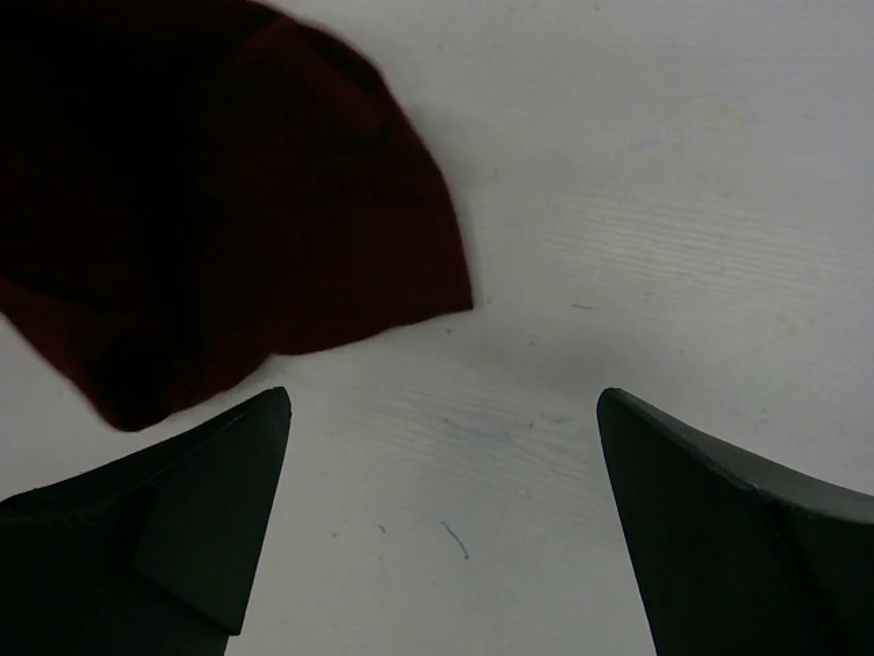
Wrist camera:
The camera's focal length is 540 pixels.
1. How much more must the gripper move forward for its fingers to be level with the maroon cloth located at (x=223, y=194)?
About 19.1 centimetres along the axis.
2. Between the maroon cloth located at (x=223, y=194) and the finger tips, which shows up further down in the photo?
In the photo, the finger tips appear further down.
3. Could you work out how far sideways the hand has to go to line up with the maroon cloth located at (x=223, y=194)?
From here, 13.5 centimetres to the left.
